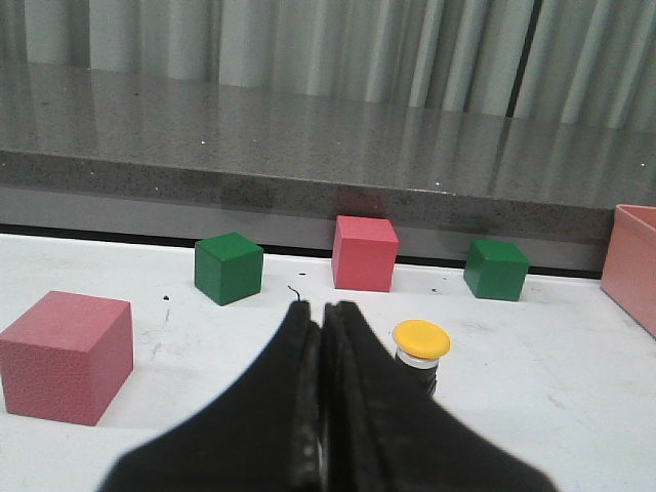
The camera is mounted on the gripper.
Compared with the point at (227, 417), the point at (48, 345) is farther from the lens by 0.24 m.
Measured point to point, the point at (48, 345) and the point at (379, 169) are 0.42 m apart.
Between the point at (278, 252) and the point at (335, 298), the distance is 0.12 m.
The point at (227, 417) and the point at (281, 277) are 0.48 m apart.
